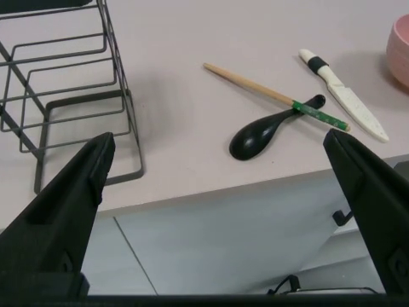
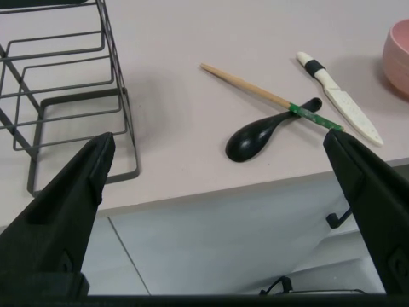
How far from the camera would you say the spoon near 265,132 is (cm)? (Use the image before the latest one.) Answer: Somewhere near 32.4 cm.
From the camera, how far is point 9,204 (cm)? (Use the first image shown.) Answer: Depth: 29.3 cm.
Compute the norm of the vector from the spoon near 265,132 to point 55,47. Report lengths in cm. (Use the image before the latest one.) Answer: About 42.6 cm apart.
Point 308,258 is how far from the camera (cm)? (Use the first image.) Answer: Around 68.7 cm.
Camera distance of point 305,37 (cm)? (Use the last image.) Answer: Roughly 53.5 cm.
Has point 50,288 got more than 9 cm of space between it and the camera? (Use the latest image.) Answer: no
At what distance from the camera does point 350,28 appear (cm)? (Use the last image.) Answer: I'd say 56.8 cm.
